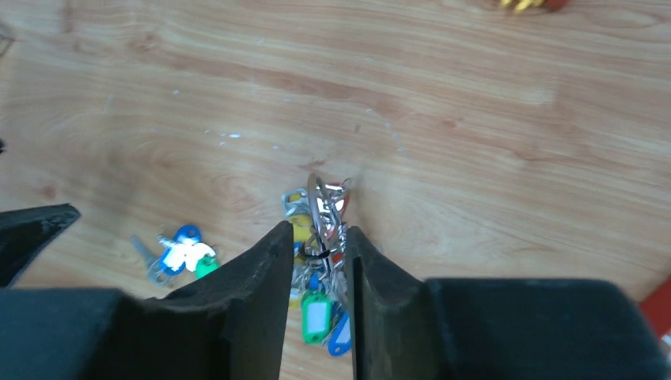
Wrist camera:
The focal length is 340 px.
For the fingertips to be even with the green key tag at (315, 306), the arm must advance 1.4 centimeters.
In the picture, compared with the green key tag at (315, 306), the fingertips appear higher.
